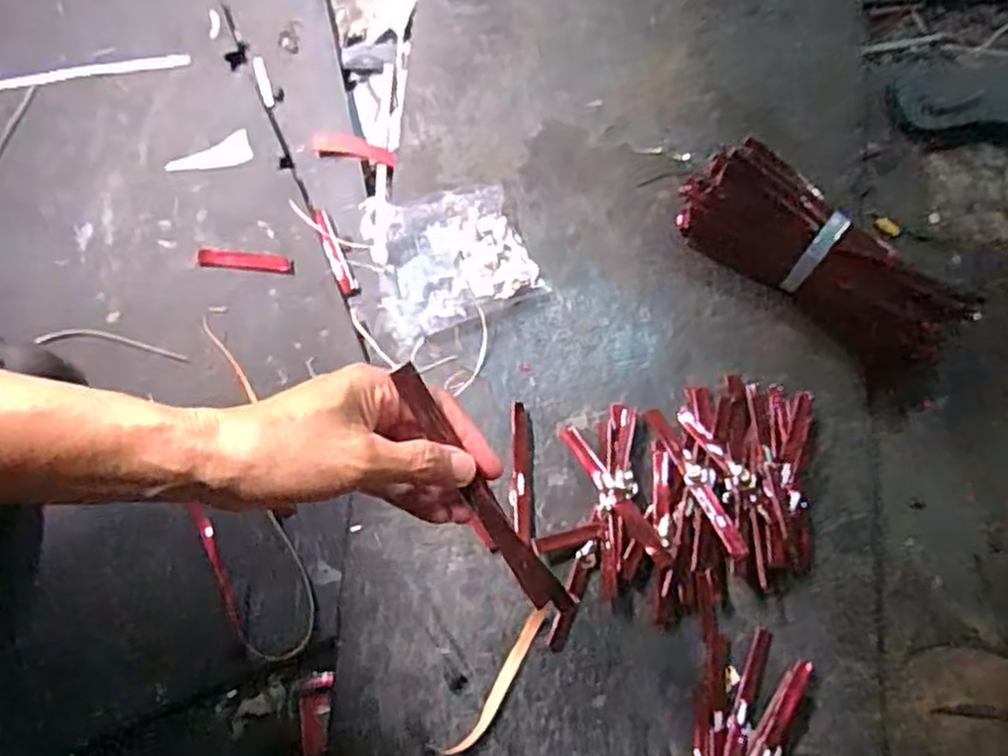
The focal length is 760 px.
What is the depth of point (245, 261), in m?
0.655
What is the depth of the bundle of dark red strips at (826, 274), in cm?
64.8
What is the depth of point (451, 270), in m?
0.639
